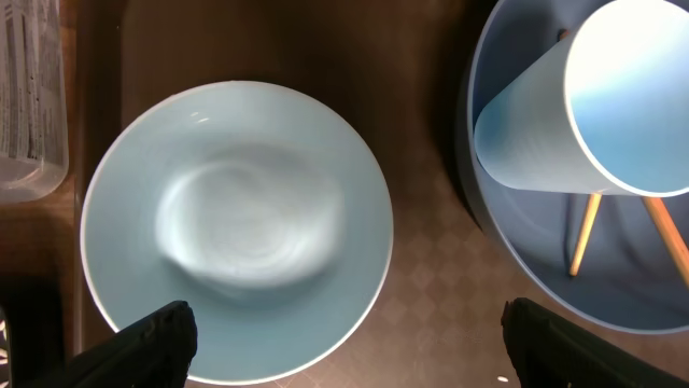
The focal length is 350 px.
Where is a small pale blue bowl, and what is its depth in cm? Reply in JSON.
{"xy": [238, 225], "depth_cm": 18.2}
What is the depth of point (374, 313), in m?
0.193
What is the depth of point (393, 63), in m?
0.205
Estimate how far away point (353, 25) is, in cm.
20.2
